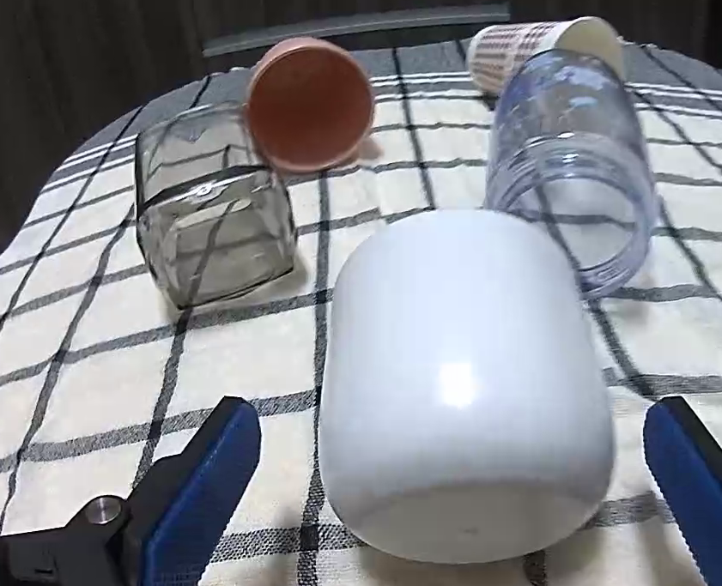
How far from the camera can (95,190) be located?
0.34 m

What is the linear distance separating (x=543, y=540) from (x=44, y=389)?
7.74 inches

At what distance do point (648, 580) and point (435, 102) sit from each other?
33.3 centimetres

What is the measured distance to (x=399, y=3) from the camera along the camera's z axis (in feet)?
2.81

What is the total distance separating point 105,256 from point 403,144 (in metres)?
0.19

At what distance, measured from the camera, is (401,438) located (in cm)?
8.9

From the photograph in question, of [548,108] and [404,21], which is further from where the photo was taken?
[404,21]

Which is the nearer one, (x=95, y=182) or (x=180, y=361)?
(x=180, y=361)

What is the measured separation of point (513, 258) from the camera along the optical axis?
112mm

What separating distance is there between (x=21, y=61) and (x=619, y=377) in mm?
1172

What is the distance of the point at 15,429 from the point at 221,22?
3.012 ft

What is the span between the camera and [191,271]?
206mm

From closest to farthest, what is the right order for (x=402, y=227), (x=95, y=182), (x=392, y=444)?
1. (x=392, y=444)
2. (x=402, y=227)
3. (x=95, y=182)

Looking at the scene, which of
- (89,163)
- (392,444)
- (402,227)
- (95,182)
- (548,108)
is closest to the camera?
(392,444)

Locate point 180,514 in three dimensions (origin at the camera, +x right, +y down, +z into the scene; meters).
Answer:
(-0.031, 0.036, 0.079)

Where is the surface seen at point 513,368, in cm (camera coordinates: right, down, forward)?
(2.7, 1.4, 9.1)

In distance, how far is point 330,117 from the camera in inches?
11.91

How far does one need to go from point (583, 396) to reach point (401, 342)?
3.6 centimetres

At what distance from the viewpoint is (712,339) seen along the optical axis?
0.16 meters

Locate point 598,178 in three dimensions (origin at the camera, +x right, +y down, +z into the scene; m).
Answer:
(0.076, -0.037, 0.154)

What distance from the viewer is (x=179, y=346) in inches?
7.98

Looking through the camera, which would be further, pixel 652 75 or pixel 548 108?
pixel 652 75

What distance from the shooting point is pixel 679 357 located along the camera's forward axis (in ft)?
0.51
